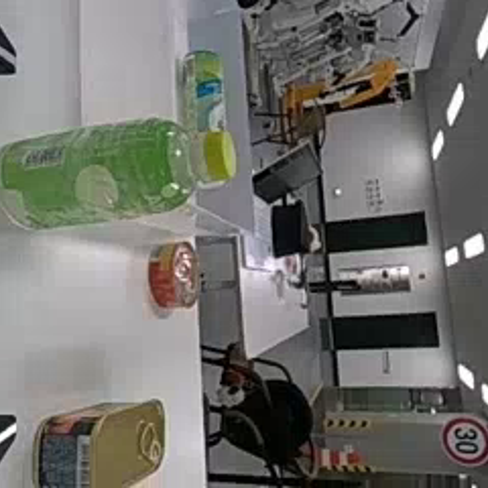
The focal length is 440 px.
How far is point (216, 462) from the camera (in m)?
3.408
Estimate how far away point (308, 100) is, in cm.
642.3
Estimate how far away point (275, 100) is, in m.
5.790
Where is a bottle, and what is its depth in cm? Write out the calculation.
Position in the image: (100, 173)
Edge pixels: (1, 187), (235, 156)
Size in pixels = √((235 − 1)² + (187 − 156)²) = 236 px
Physical size ≈ 15.2 cm
Distance from the camera = focal length × physical size / size in pixels = 440 × 15.2 / 236 = 28.3 cm
